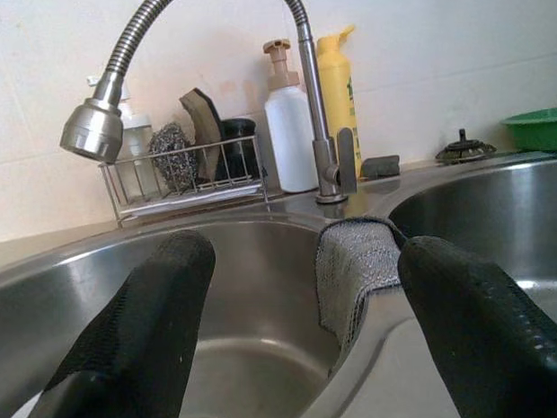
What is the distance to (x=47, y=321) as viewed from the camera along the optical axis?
40.3 cm

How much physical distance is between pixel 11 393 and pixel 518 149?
65.8cm

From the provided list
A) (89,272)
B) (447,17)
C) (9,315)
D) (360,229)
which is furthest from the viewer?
(447,17)

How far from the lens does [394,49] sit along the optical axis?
0.504 meters

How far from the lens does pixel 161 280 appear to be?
0.073m

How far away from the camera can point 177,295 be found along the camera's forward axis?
0.244 feet

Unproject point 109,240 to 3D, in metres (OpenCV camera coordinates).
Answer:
(-0.209, 0.039, 0.456)

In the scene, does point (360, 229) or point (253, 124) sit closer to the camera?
point (360, 229)

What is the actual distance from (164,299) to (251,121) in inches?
17.61

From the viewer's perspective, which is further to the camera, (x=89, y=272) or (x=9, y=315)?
(x=89, y=272)

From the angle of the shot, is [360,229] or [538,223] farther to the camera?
[538,223]

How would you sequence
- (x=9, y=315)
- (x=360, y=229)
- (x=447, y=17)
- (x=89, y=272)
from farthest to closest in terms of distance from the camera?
1. (x=447, y=17)
2. (x=89, y=272)
3. (x=9, y=315)
4. (x=360, y=229)

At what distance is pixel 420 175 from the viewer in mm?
481

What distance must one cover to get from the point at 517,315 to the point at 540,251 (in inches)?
18.75

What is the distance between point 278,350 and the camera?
45.4 centimetres

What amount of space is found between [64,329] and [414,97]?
21.16 inches

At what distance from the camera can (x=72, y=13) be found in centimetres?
48.9

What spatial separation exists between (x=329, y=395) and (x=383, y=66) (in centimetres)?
47.0

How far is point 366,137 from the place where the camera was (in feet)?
1.753

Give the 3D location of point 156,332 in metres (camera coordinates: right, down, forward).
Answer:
(-0.021, 0.021, 0.064)

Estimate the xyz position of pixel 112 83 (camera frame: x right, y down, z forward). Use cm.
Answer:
(-12.7, -9.6, 28.1)

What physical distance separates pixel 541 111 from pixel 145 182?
0.574 m

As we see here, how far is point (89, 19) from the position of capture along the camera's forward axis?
1.611 ft
